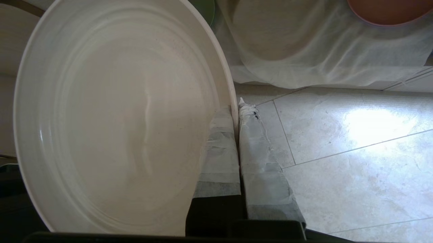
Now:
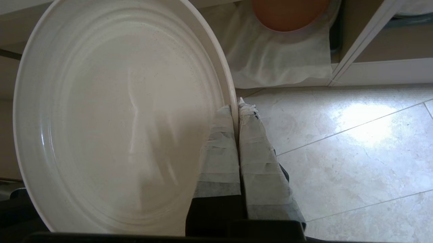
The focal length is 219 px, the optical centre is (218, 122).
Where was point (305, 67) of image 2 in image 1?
[388, 68]
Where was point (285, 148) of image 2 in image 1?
[326, 152]
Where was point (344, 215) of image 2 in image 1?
[386, 227]
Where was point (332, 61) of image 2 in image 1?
[426, 63]
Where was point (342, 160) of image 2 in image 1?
[388, 170]
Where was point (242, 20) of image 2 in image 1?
[327, 8]
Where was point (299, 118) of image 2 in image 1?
[345, 122]
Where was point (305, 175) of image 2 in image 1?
[346, 182]
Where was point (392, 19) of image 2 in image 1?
out of view
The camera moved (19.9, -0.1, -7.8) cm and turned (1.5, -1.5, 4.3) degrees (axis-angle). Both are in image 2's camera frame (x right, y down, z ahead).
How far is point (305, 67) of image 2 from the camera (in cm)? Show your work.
In image 1: (388, 68)
Lens distortion: small
Without the rotation = (388, 68) rotated by (-1.5, 1.5, -4.3) degrees = (392, 60)
Shift in x = 392 - 305 = 87 px
Pixels from centre = 392 - 218 = 174 px
Depth = (focal length * move right - pixels from centre * move ahead) / shift = (219 * 19.9 - 174 * (-7.8)) / 87 = (4358.1 - (-1357.2)) / 87 = 5715.3 / 87 = 65.7 cm
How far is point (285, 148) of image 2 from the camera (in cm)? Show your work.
In image 1: (326, 152)
Lens distortion: small
Without the rotation = (326, 152) rotated by (-1.5, 1.5, -4.3) degrees = (336, 150)
Shift in x = 336 - 285 = 51 px
Pixels from centre = 336 - 218 = 118 px
Depth = (focal length * move right - pixels from centre * move ahead) / shift = (219 * 19.9 - 118 * (-7.8)) / 51 = (4358.1 - (-920.4)) / 51 = 5278.5 / 51 = 103.5 cm
